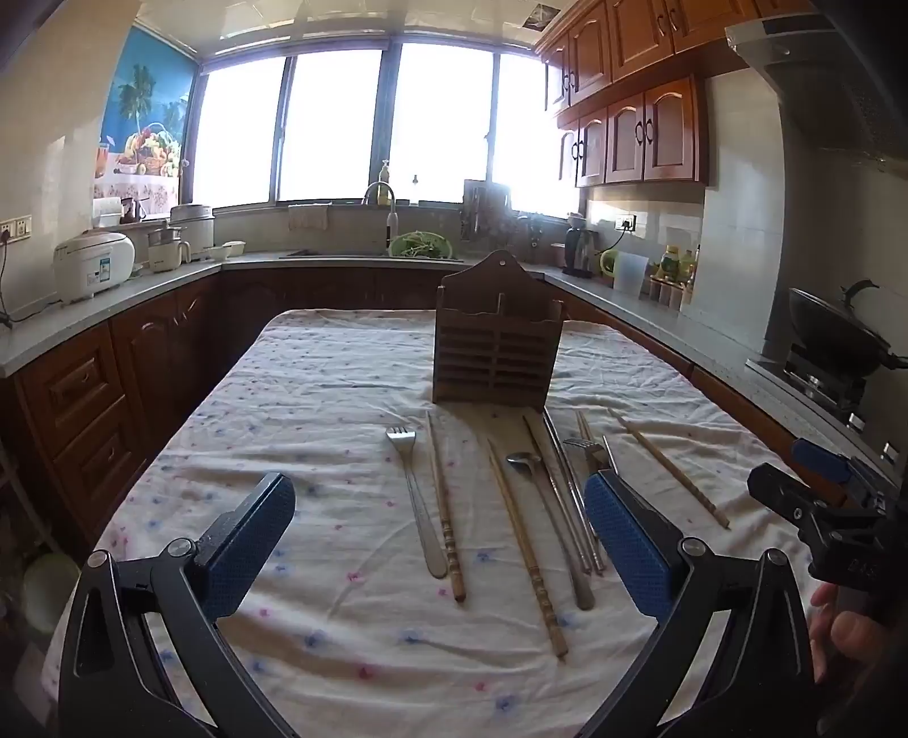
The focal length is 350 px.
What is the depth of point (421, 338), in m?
0.688
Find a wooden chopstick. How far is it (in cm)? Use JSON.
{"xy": [458, 587], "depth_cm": 19.0}
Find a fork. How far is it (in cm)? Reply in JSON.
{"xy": [402, 439], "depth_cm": 33.2}
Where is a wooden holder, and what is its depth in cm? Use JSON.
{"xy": [499, 321], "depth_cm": 38.6}
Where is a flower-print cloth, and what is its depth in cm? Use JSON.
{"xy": [357, 644], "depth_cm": 14.5}
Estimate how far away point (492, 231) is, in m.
1.700
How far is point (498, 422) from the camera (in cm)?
39.9
